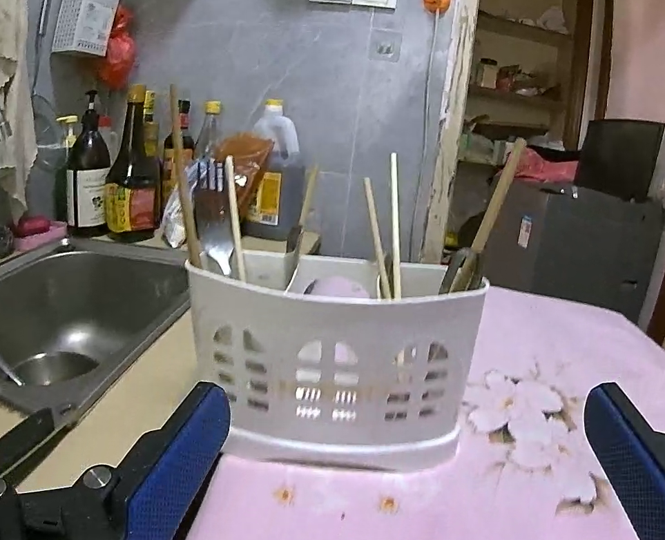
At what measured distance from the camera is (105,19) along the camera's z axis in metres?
0.635

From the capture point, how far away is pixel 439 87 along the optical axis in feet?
2.428

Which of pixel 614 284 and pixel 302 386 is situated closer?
pixel 302 386

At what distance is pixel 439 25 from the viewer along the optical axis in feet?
2.299

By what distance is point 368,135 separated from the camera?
2.571ft

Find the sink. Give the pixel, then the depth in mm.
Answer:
(56,311), 595 mm

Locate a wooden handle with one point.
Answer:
(498,197)

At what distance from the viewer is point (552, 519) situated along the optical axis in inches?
8.08

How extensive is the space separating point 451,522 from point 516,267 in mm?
1210

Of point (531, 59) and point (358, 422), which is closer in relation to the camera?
point (358, 422)

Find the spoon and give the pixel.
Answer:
(5, 367)

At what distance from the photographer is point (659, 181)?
1.120 metres

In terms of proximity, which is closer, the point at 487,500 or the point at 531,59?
the point at 487,500

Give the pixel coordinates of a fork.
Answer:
(211, 222)

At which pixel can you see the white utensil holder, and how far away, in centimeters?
(339, 373), 23.8 centimeters

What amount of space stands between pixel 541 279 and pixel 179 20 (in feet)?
3.921

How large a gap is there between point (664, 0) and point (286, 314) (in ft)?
5.924

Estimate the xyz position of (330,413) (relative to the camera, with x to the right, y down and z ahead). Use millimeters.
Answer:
(-3, 87, 248)

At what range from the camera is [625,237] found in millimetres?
1119

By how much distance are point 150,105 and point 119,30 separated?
189 mm

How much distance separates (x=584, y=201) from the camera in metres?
1.093

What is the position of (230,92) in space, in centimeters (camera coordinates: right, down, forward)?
(-21.6, -35.3, 78.7)
